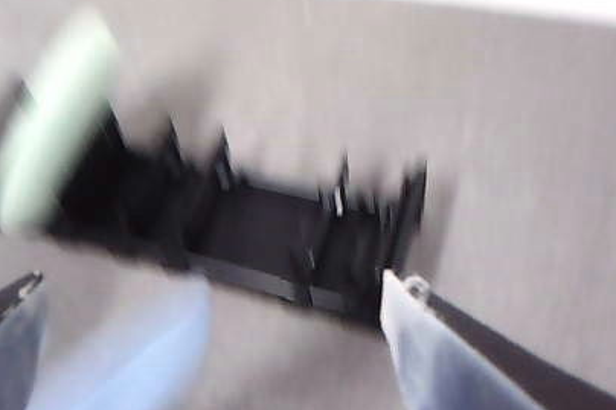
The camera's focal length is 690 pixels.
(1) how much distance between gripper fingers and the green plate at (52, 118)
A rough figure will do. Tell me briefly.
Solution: It measures 44 cm.
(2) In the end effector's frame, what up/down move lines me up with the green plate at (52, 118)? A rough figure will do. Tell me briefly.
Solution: It's 10 cm down in the gripper's frame.
